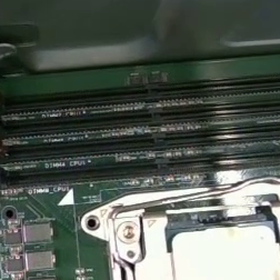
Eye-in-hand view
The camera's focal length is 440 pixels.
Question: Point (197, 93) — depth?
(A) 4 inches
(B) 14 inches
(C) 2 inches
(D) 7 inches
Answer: (D)

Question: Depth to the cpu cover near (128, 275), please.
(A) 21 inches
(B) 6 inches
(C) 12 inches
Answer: (B)

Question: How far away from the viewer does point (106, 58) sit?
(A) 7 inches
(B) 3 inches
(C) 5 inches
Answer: (A)

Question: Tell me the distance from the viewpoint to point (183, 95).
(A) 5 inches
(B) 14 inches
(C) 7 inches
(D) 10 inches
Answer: (C)

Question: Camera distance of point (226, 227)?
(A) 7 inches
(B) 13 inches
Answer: (A)

